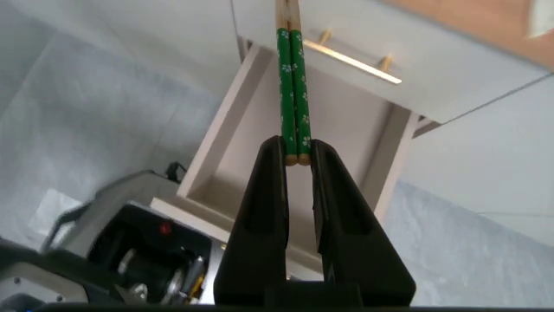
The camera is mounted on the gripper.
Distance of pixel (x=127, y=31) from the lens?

approx. 72.3 centimetres

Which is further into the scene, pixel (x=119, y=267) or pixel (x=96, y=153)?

pixel (x=96, y=153)

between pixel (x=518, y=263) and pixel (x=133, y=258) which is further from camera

pixel (x=518, y=263)

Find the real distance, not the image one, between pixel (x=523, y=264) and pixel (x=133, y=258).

approx. 129.3 centimetres

